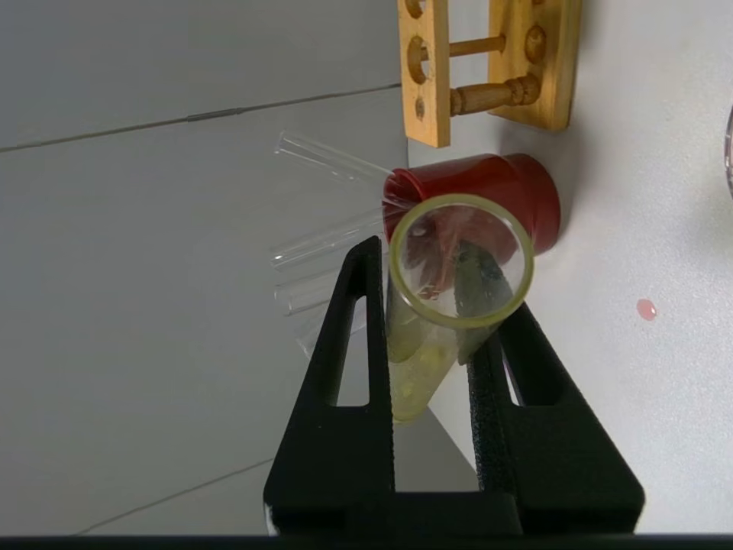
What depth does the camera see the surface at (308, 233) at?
49.3 cm.
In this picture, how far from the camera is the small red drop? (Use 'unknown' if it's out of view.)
26.0 cm.
